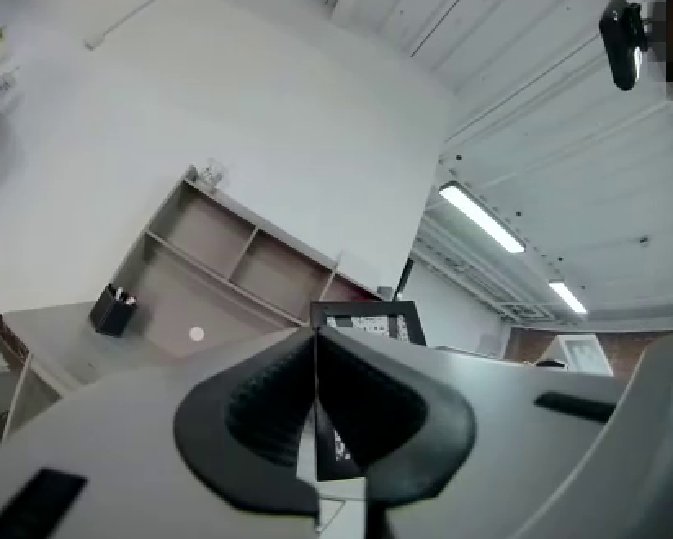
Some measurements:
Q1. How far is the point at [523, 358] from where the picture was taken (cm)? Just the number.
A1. 451.8

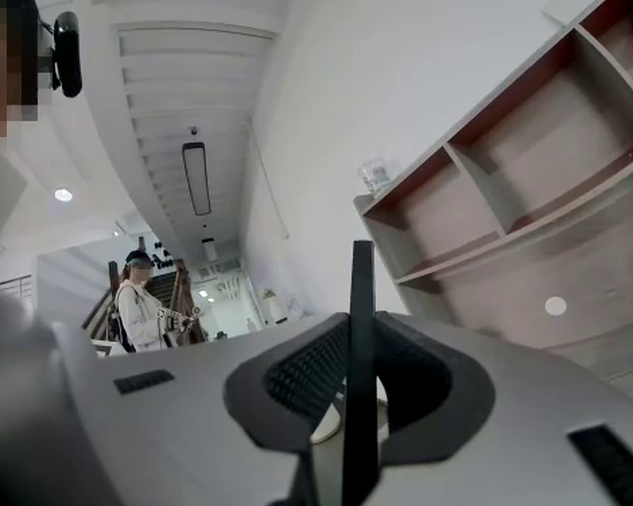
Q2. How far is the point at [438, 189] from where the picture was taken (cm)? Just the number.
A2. 45.0

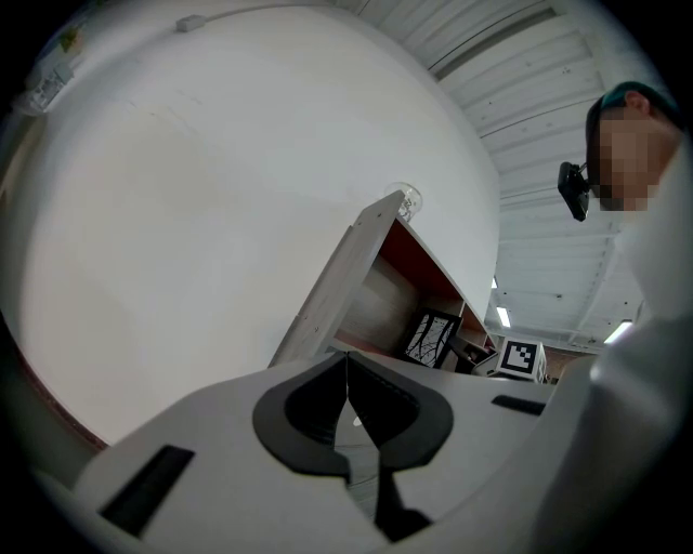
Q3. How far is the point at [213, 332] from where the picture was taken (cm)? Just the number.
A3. 23.8

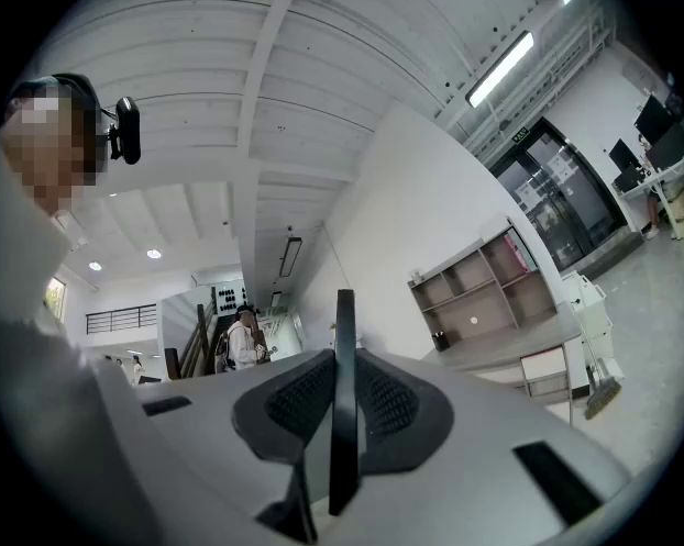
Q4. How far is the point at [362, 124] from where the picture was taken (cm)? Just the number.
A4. 133.8

